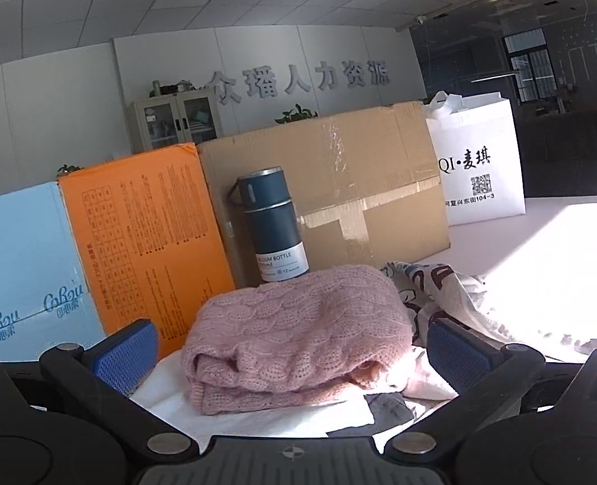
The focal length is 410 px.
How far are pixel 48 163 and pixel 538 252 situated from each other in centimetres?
405.7

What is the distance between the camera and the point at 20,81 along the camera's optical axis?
10.541 feet

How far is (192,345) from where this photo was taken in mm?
347

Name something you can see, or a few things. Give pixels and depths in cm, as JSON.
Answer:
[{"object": "brown carton", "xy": [332, 186], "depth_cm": 66.1}, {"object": "orange box", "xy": [153, 242], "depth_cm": 54.7}, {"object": "dark blue vacuum bottle", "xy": [273, 225], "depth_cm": 54.6}, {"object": "folded white garment", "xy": [270, 415], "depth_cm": 33.2}, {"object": "white bag", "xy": [477, 164], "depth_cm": 81.5}, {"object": "crumpled printed cloth", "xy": [460, 298], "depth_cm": 36.4}]

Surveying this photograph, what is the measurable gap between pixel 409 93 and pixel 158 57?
391.4 cm

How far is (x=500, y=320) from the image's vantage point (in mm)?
316

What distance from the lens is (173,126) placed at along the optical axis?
12.549 ft

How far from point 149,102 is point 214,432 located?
3.95m

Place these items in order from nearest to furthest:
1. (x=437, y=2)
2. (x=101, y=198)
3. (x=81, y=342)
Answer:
(x=81, y=342) < (x=101, y=198) < (x=437, y=2)

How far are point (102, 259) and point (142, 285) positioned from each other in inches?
2.61

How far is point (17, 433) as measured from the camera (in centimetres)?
5.1

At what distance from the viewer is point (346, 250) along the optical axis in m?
0.68

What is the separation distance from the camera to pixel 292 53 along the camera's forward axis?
4.91 meters

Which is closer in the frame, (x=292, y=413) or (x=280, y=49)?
(x=292, y=413)

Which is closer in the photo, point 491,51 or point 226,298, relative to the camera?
point 226,298

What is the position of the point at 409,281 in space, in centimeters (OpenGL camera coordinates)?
(13.5, -4.8, -49.7)

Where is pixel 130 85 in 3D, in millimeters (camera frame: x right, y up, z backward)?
(-1724, 1601, -3814)

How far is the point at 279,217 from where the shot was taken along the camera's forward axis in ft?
1.79
